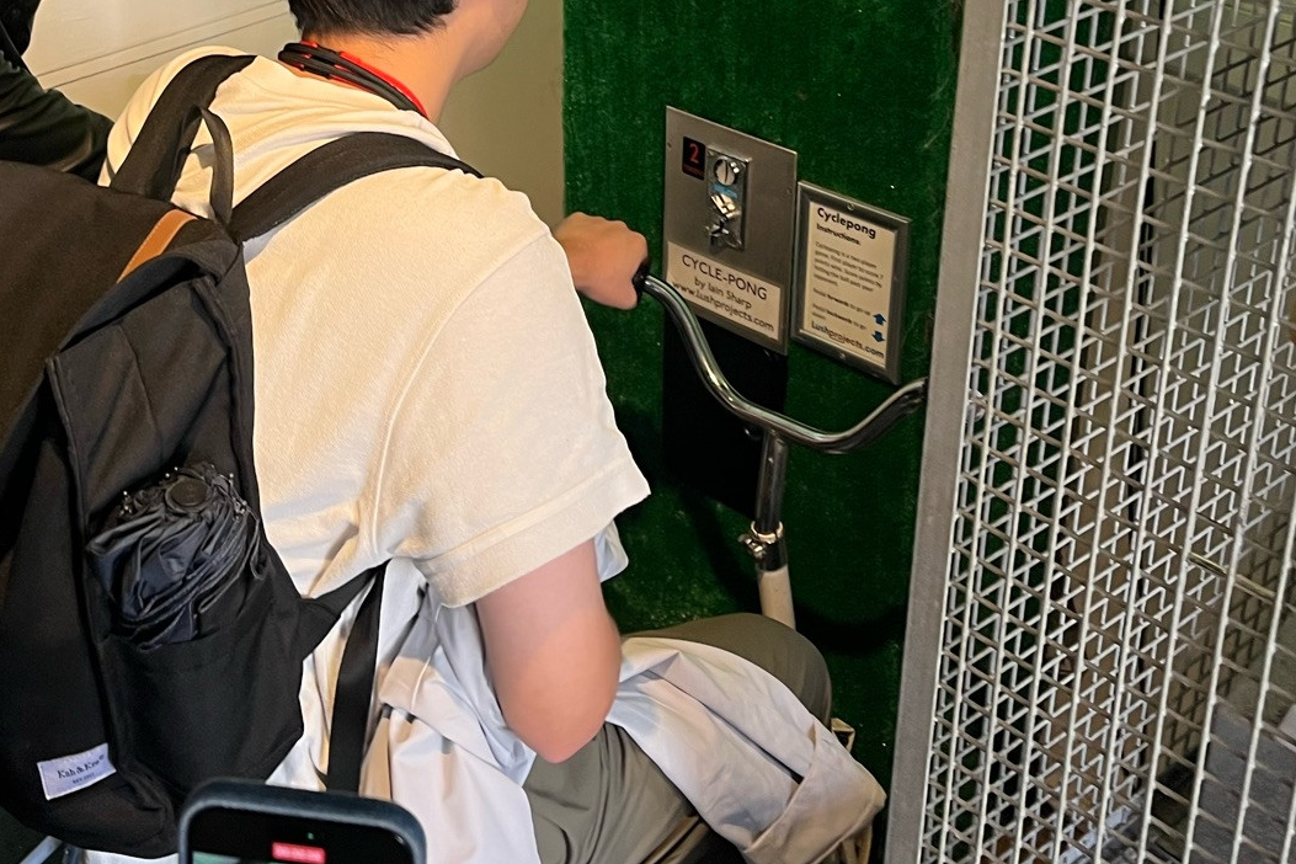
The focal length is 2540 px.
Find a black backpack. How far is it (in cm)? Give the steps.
Pixel: (100, 485)
Opposite edges: (100, 847), (166, 86)
Apparent size = √((166 − 100)² + (847 − 86)²) = 764 px
True size ≈ 44.6 cm
Depth = focal length × true size ÷ apparent size = 2540 × 44.6 ÷ 764 = 148.3 cm
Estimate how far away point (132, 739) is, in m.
1.492
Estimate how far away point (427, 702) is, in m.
1.551
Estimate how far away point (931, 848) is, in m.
1.452
